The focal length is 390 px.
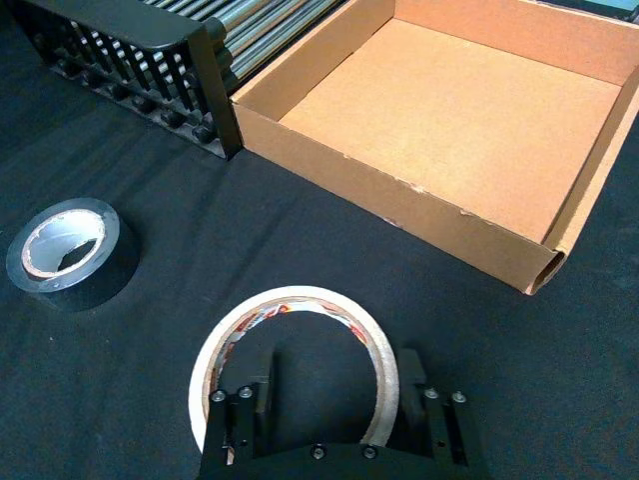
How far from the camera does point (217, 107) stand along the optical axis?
0.756ft

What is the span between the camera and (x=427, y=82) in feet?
0.96

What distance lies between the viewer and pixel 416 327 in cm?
19.2

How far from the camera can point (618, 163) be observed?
0.24 meters

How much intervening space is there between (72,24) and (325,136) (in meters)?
0.20

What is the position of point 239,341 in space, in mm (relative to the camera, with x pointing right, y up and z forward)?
(-41, -47, 194)

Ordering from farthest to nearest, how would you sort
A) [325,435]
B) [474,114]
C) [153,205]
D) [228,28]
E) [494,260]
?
1. [228,28]
2. [474,114]
3. [153,205]
4. [494,260]
5. [325,435]

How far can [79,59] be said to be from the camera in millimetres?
311

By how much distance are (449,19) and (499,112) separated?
10.6 cm

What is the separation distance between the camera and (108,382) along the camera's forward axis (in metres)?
0.19

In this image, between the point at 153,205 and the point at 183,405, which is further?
the point at 153,205

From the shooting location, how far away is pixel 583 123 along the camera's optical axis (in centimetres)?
26.0

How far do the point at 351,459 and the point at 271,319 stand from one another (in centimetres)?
9.4

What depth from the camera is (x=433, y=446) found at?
0.14m

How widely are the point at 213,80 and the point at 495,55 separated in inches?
8.84

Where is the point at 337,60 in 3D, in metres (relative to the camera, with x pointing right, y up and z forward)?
(0.012, 0.145, 0.307)

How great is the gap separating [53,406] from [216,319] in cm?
8.3

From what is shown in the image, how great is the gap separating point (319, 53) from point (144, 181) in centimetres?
15.4

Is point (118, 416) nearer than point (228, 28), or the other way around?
point (118, 416)

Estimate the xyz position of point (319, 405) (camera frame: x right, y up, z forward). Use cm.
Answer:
(-0.1, -7.1, 17.5)

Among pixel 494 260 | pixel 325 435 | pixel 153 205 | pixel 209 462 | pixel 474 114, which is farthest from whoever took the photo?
pixel 474 114

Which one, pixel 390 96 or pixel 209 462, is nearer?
pixel 209 462

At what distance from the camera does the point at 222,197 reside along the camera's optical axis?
0.25 metres
